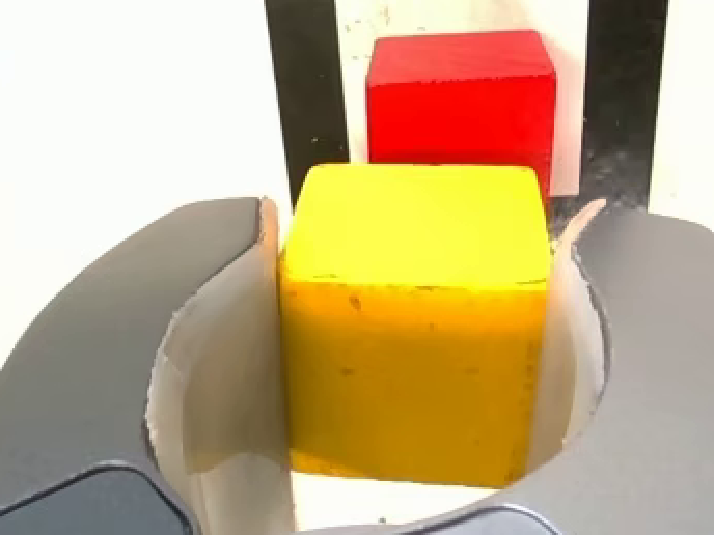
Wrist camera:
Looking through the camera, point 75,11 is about 0.211 meters away.
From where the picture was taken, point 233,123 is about 0.224 meters away.
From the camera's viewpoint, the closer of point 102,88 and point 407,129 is point 407,129.
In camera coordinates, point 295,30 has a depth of 0.210 meters.
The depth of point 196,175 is 0.232 meters.
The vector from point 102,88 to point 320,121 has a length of 0.062 meters.
